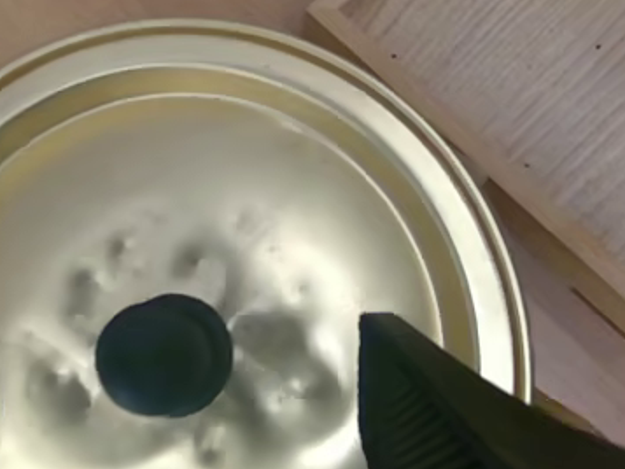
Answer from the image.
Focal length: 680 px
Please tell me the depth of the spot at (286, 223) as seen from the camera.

Roughly 0.170 m

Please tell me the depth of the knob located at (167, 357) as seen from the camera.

Roughly 0.138 m

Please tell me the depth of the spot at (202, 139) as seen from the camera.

Roughly 0.174 m

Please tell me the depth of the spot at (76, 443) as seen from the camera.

Roughly 0.159 m

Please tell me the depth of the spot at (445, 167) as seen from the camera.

Roughly 0.175 m

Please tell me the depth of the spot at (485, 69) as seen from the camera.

Roughly 0.244 m

